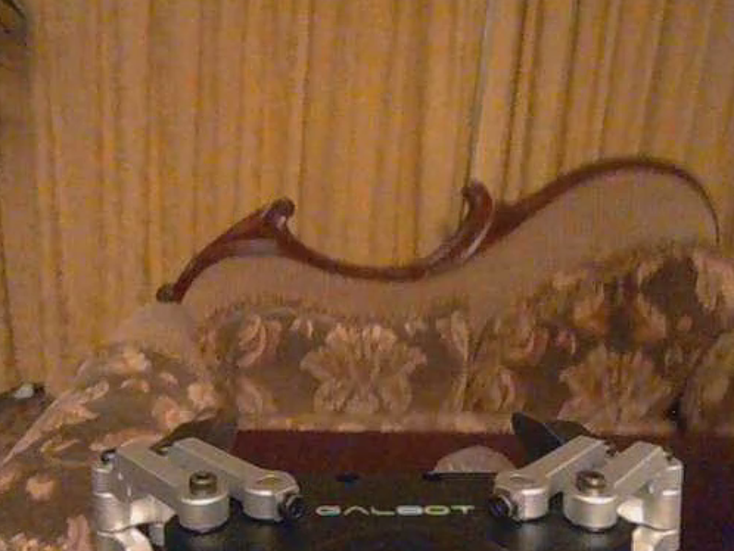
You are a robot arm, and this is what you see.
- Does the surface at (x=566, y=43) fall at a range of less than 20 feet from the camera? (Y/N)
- Y
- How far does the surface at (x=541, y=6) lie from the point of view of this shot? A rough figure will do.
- 7 feet
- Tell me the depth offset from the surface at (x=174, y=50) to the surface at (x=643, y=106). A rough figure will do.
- 1 foot
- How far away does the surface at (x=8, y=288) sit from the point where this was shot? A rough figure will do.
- 7 feet
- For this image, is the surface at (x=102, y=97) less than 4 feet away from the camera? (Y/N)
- N
